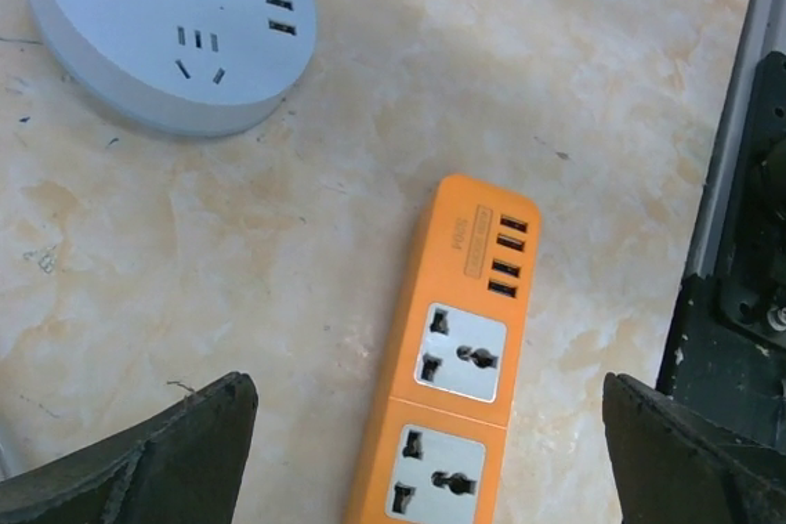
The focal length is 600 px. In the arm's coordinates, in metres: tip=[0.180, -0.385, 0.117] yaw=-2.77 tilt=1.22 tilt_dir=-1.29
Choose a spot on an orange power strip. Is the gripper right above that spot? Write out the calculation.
Orange power strip: at (451, 379)
Where the gripper would land: (376, 430)
Gap right in the image ≈ 0.028 m
Gap up in the image ≈ 0.020 m
Image right, in the arm's axes = (cos(yaw), sin(yaw)) = (cos(-2.77), sin(-2.77)) = (-0.932, -0.363)
Image up, in the arm's axes = (-sin(yaw), cos(yaw)) = (0.363, -0.932)
Move = gap right * image right + gap up * image up = 0.028 * (-0.932, -0.363) + 0.020 * (0.363, -0.932) = (-0.019, -0.029) m
Target = tip + move = (0.180, -0.385) + (-0.019, -0.029) = (0.161, -0.414) m
Length of the move = sqrt((-0.019)^2 + (-0.029)^2) = 0.035 m
Lined up (within 0.02 m)? 0.035 >= 0.02, so no
